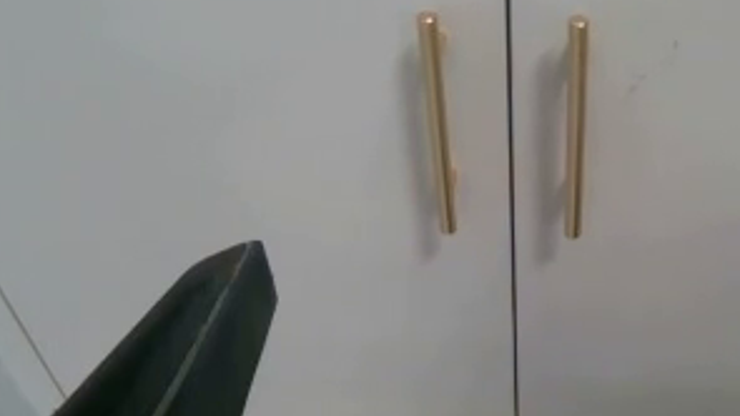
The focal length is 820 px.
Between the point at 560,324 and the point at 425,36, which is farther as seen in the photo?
the point at 560,324

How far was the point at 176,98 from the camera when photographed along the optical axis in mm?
489

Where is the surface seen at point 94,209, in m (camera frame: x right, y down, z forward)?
(-0.169, 0.003, 0.550)

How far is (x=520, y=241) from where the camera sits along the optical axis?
1.682 ft

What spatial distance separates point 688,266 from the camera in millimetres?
507

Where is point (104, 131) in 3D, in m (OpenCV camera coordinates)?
(-0.150, -0.042, 0.512)

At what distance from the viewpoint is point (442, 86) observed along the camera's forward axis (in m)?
0.453

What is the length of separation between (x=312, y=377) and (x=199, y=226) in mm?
150

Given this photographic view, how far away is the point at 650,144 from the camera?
45.6 centimetres

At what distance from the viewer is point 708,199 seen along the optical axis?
472 mm

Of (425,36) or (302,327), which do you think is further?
(302,327)

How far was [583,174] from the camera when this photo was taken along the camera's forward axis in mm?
474

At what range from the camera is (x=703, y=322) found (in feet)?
1.753

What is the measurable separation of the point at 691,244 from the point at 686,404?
0.531ft

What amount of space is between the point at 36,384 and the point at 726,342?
523 mm

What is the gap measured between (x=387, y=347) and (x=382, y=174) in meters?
0.150

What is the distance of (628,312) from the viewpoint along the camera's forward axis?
53.7cm

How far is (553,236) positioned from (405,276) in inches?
4.04

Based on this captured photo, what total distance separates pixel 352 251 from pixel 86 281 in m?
0.188

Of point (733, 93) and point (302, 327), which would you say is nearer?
point (733, 93)

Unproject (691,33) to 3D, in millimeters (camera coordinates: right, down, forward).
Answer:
(164, -90, 413)
